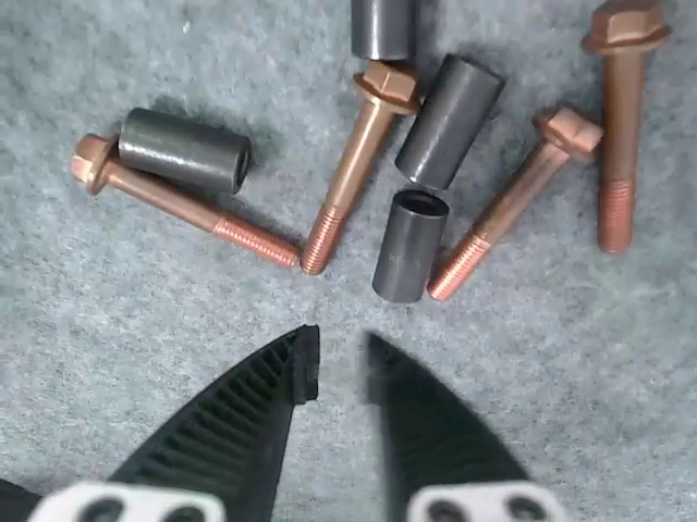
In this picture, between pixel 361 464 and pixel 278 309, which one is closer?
pixel 278 309

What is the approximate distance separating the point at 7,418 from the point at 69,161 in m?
0.145

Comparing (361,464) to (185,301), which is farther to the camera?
(361,464)

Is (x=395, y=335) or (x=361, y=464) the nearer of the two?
(x=395, y=335)

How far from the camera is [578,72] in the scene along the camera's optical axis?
0.140m

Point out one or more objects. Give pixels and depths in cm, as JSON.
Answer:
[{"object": "loose bolts", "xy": [351, 173], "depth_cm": 14.8}]

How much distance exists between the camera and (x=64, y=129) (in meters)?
0.156

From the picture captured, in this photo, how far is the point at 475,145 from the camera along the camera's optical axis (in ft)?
0.499

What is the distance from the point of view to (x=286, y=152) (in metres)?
0.157

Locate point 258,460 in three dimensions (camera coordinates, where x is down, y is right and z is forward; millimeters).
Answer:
(36, -18, 89)

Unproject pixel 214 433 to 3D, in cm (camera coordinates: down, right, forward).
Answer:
(3.2, -2.7, 9.2)

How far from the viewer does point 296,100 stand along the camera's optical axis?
0.148 m

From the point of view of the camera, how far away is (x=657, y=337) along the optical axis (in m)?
0.186

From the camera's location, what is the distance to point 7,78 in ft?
0.489

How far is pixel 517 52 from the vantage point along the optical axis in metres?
0.139

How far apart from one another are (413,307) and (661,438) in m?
0.129

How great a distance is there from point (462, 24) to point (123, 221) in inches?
5.02
